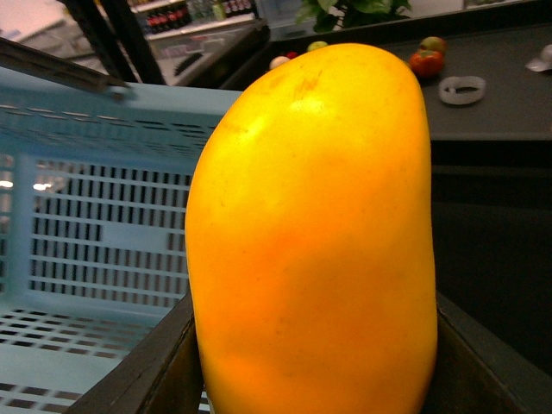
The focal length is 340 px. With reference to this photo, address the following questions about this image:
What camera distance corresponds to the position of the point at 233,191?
0.210ft

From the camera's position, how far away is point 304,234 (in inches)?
2.39

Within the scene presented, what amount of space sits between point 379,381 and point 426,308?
0.017 meters

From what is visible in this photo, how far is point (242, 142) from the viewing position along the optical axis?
6.5cm

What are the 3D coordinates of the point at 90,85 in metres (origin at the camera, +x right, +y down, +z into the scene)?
(-0.120, -0.081, 0.221)

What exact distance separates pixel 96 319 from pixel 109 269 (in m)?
0.066

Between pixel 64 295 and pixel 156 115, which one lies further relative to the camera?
pixel 64 295

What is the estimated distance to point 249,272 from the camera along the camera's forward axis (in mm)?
63

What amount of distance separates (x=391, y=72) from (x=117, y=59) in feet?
2.923

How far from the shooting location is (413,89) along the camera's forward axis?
70mm

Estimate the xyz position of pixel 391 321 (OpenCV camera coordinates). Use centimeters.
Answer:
(2.2, 2.1, 6.4)

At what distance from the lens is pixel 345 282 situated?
0.062 meters

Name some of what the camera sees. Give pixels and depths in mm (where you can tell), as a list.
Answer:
- white ring (463, 89)
- mango (310, 234): 61 mm

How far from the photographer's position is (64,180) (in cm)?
43.6

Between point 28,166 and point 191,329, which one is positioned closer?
point 191,329

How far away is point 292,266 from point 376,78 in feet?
0.131

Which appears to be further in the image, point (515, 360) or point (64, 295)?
point (64, 295)

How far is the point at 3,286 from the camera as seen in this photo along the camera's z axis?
433mm
